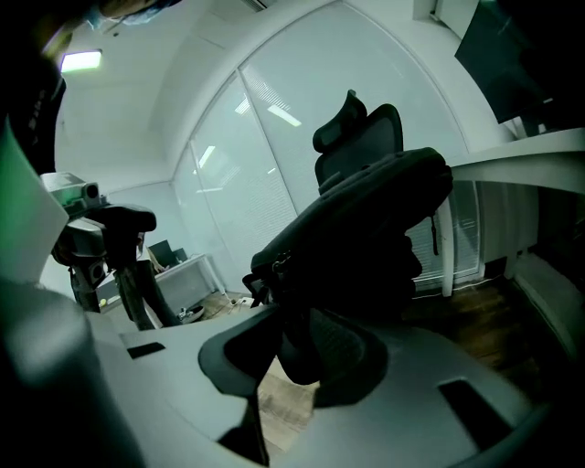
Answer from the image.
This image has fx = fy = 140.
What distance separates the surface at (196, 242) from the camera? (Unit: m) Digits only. 2.332
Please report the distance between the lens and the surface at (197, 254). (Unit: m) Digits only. 2.285
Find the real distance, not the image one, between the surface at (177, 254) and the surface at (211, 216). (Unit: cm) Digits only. 118.9
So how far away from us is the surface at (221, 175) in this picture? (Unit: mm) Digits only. 1375
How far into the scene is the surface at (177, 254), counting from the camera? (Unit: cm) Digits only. 204.7
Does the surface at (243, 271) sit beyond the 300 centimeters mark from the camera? no
